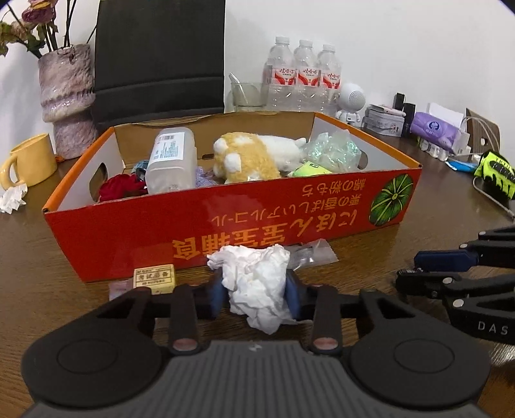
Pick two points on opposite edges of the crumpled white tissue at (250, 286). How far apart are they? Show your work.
Actual size: about 4.9 cm
Edges: (247, 247), (254, 328)
Apparent size = sqrt((254 - 247)^2 + (328 - 247)^2) = 81 px
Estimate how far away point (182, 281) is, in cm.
16.9
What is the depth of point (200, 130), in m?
0.335
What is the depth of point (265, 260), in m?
0.134
